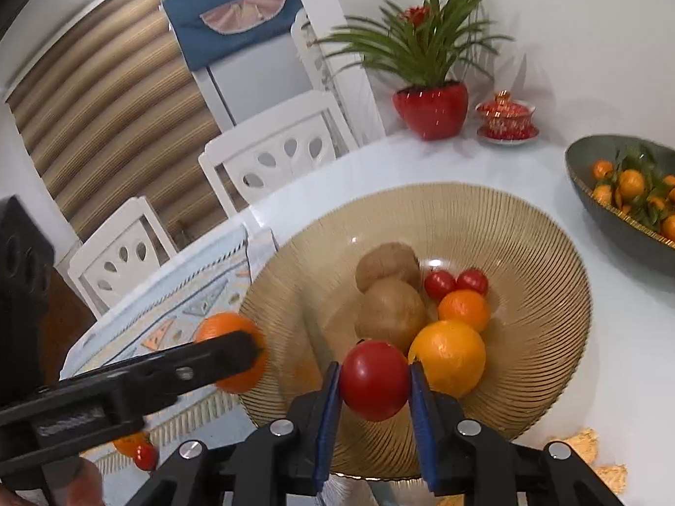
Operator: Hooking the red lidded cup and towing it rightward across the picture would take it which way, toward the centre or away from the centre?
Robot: Away from the centre
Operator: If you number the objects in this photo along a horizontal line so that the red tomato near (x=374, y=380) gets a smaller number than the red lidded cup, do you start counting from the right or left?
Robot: Left
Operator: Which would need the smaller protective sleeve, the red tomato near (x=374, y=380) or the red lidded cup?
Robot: The red tomato
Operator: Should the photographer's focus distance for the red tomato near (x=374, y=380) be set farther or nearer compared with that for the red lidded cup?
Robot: Nearer
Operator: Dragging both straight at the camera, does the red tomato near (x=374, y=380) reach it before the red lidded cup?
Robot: Yes
